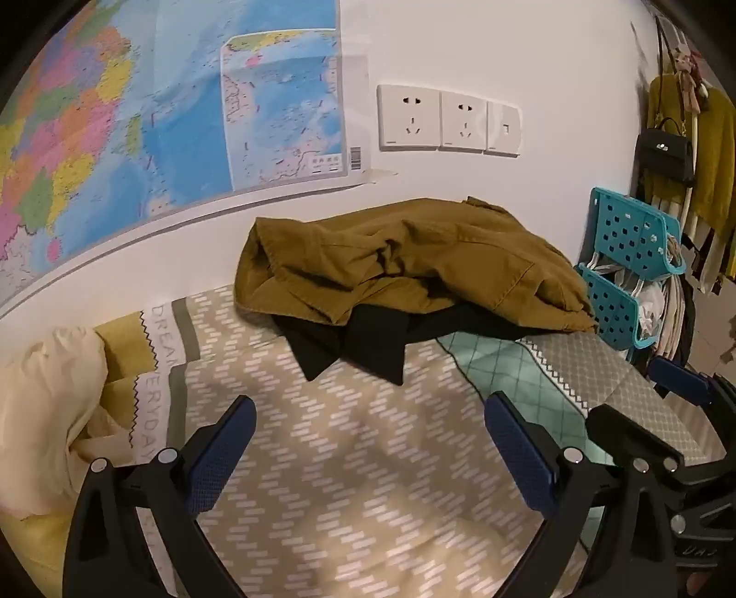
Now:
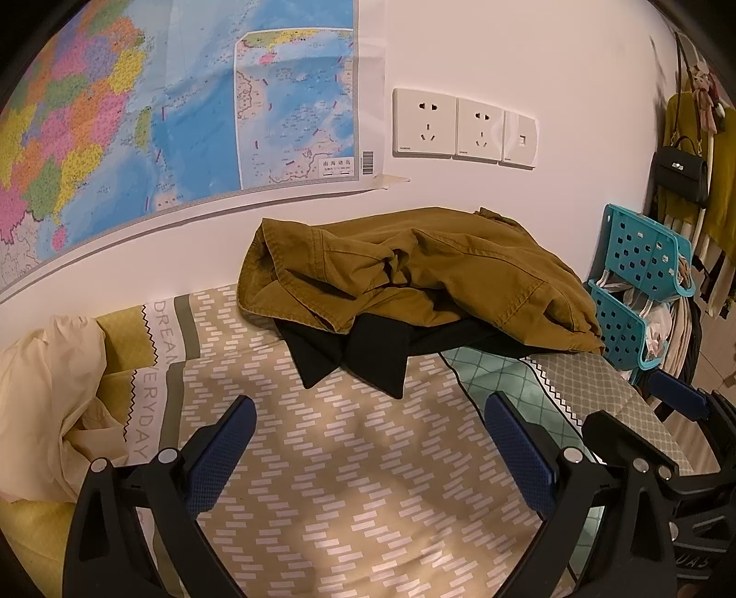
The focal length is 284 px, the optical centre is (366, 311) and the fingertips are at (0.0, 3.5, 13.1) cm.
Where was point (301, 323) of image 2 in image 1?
[299, 317]
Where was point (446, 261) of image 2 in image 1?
[438, 249]
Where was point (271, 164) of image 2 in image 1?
[261, 165]
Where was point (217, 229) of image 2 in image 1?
[211, 231]
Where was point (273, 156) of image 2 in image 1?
[263, 156]
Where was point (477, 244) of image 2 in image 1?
[467, 232]
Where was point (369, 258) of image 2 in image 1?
[362, 250]
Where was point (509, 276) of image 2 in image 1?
[500, 260]
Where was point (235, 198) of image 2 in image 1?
[228, 200]
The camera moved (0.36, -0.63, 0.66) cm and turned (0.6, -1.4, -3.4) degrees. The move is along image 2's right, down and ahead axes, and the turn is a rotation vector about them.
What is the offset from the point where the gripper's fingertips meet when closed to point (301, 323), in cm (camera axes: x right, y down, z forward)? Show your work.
In image 1: (299, 317)
Lens distortion: small
Corrected for the turn = (299, 317) rotated by (-0.6, 1.4, 3.4) degrees = (306, 316)
Parallax in y = 316 − 323 = -7 px, too small to triangulate
Depth by eye ≈ 28.3 cm
Right of the camera ≈ -6.7 cm
Down from the camera ≈ 1.3 cm
From the fingertips = (right, down, depth) − fingertips = (-6.7, 1.3, 28.3) − (0.0, 3.5, 13.1) = (-6.7, -2.2, 15.2) cm
If I closed now, would that point be between the fingertips? no
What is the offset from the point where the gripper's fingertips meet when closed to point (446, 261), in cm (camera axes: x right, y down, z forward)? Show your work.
In image 1: (438, 249)
Lens distortion: small
Corrected for the turn = (438, 249) rotated by (-0.6, 1.4, 3.4) degrees = (449, 256)
Parallax in y = 256 − 261 = -5 px, too small to triangulate
Depth by eye ≈ 28.4 cm
Right of the camera ≈ 8.3 cm
Down from the camera ≈ -5.2 cm
From the fingertips = (right, down, depth) − fingertips = (8.3, -5.2, 28.4) − (0.0, 3.5, 13.1) = (8.3, -8.7, 15.3) cm
If I closed now, would that point be between the fingertips? no
